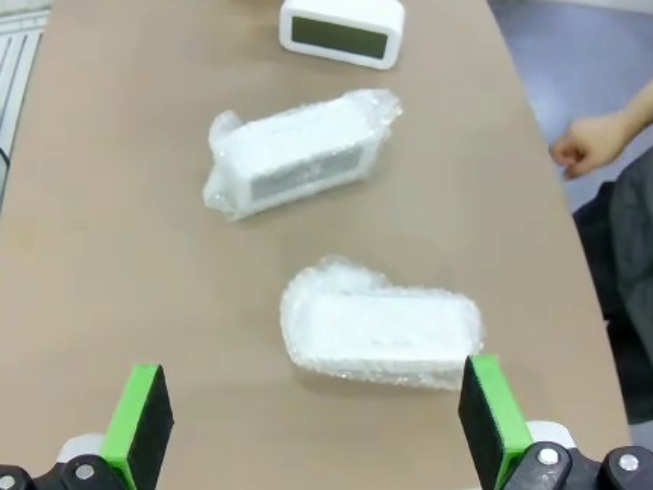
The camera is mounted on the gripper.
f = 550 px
1. How far into the scene is the surface at [70, 190], counting from the camera?
[A] 298 mm
[B] 520 mm
B
2. Is the surface at [523, 6] less than 5000 mm away from where the picture was taken?
[A] No
[B] Yes
B
3. Given 900 mm, is the surface at [214, 217] nearer the camera than that?
[A] Yes
[B] No
A
4. How long would a straight line from the surface at [214, 217] to the surface at [70, 190] be?
[A] 78 mm
[B] 157 mm
B
